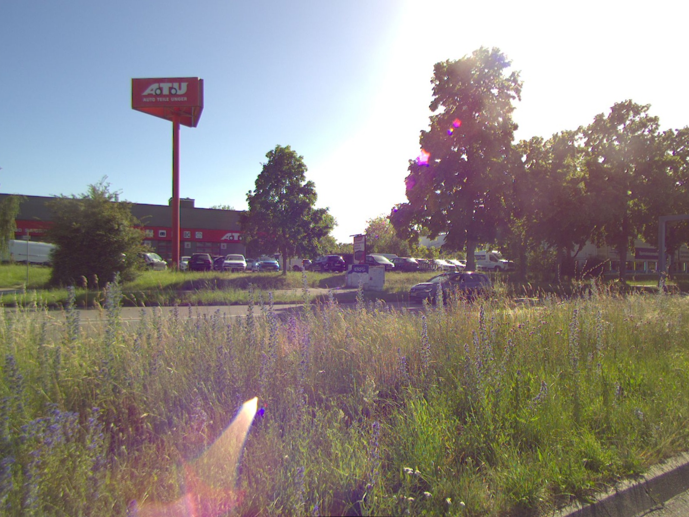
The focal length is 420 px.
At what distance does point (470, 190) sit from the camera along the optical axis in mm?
30211

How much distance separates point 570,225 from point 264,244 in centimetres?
2418

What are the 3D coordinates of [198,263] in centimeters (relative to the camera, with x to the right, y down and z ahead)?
(-1061, 33, 3110)

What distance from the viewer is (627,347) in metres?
5.56

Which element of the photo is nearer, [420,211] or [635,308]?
[635,308]

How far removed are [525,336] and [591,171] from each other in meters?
34.9

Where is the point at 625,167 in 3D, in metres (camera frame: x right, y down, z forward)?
(26.81, -8.31, 39.78)

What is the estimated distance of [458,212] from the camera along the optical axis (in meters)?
29.7

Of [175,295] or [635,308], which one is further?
[175,295]

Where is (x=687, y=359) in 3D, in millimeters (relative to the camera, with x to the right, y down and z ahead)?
(4493, 1267, 5424)

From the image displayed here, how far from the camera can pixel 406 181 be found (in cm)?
3116

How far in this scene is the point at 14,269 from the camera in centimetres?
2945

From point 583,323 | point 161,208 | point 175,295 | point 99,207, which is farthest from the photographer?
point 161,208

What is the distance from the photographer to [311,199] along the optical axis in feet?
98.6

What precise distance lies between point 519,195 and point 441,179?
19.1 feet

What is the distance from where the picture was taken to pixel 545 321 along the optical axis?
5.81m

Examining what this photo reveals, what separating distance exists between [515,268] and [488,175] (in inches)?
754

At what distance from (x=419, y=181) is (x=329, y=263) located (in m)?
9.93

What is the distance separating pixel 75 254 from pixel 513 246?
33403 mm

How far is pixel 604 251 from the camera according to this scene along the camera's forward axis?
5398cm

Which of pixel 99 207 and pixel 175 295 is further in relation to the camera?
pixel 99 207

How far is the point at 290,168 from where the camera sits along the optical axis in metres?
30.3

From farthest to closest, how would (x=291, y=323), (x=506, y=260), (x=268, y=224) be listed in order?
(x=506, y=260)
(x=268, y=224)
(x=291, y=323)
